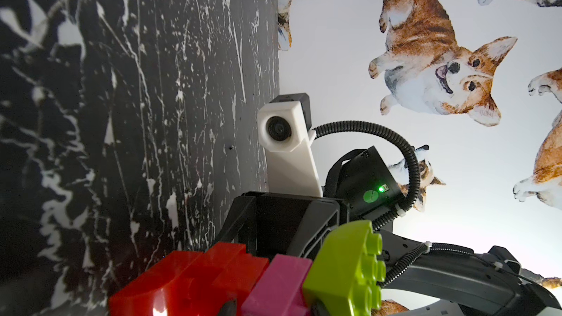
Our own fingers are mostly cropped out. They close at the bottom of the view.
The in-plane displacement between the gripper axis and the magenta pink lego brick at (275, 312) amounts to 0.1 cm right and 1.1 cm up.
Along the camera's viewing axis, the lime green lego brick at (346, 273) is 9.0 cm out.
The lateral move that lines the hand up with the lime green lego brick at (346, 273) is 2.8 cm right.
